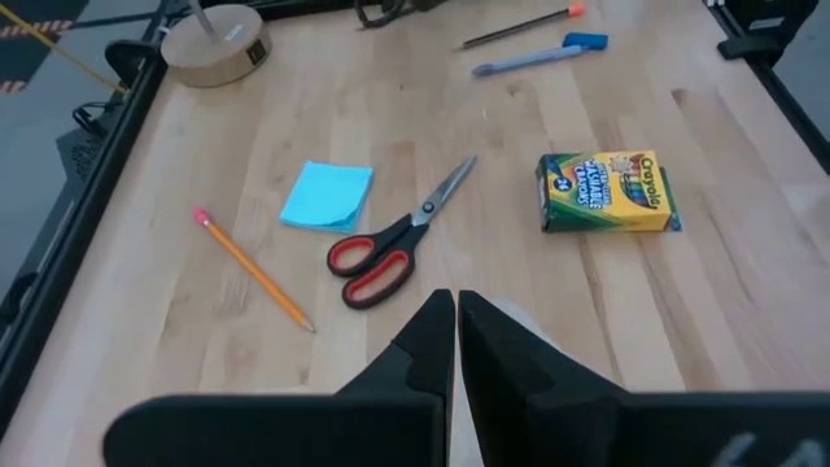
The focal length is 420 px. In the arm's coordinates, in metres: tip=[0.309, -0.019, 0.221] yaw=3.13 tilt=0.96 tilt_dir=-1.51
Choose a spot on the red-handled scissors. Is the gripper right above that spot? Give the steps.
Red-handled scissors: at (370, 258)
Spot straight below the gripper: (468, 445)
Error right in the picture ~ -0.077 m
Error up in the picture ~ 0.152 m
Picture right, in the arm's axes = (cos(yaw), sin(yaw)) = (cos(3.13), sin(3.13)) = (-1.000, 0.012)
Picture up, in the arm's axes = (-sin(yaw), cos(yaw)) = (-0.012, -1.000)
Move = error right * picture right + error up * picture up = -0.077 * (-1.000, 0.012) + 0.152 * (-0.012, -1.000) = (0.075, -0.153) m
New position = tip + move = (0.309, -0.019) + (0.075, -0.153) = (0.384, -0.172) m
Length of the move = sqrt(0.075**2 + (-0.153)**2) = 0.170 m
Lined up (within 0.02 m)? 0.170 >= 0.02, so no
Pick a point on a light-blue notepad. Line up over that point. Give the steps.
Light-blue notepad: at (324, 205)
Spot straight below the gripper: (468, 445)
Error right in the picture ~ -0.127 m
Error up in the picture ~ 0.217 m
Picture right, in the arm's axes = (cos(yaw), sin(yaw)) = (cos(3.13), sin(3.13)) = (-1.000, 0.012)
Picture up, in the arm's axes = (-sin(yaw), cos(yaw)) = (-0.012, -1.000)
Move = error right * picture right + error up * picture up = -0.127 * (-1.000, 0.012) + 0.217 * (-0.012, -1.000) = (0.124, -0.219) m
New position = tip + move = (0.309, -0.019) + (0.124, -0.219) = (0.433, -0.238) m
Length of the move = sqrt(0.124**2 + (-0.219)**2) = 0.252 m
Lined up to begin with (within 0.02 m)? 0.252 >= 0.02, so no
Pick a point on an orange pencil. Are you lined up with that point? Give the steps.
Orange pencil: at (202, 218)
Spot straight below the gripper: (468, 445)
Error right in the picture ~ -0.253 m
Error up in the picture ~ 0.211 m
Picture right, in the arm's axes = (cos(yaw), sin(yaw)) = (cos(3.13), sin(3.13)) = (-1.000, 0.012)
Picture up, in the arm's axes = (-sin(yaw), cos(yaw)) = (-0.012, -1.000)
Move = error right * picture right + error up * picture up = -0.253 * (-1.000, 0.012) + 0.211 * (-0.012, -1.000) = (0.250, -0.214) m
New position = tip + move = (0.309, -0.019) + (0.250, -0.214) = (0.559, -0.233) m
Length of the move = sqrt(0.250**2 + (-0.214)**2) = 0.329 m
Lined up (within 0.02 m)? 0.329 >= 0.02, so no
